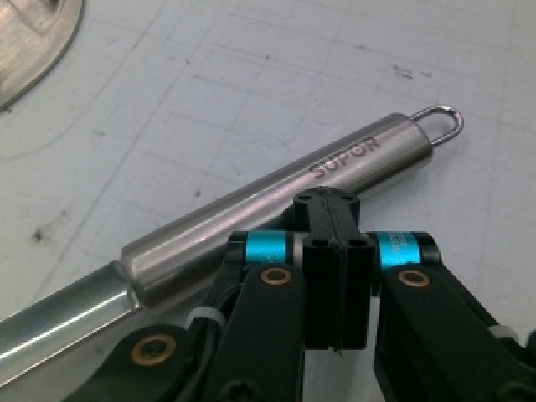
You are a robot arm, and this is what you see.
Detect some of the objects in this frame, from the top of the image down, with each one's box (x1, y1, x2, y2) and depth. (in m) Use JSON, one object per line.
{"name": "round metal object", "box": [261, 268, 291, 286], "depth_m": 0.076}
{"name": "round metal object", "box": [399, 270, 430, 288], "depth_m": 0.078}
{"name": "round metal object", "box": [131, 333, 176, 367], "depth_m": 0.061}

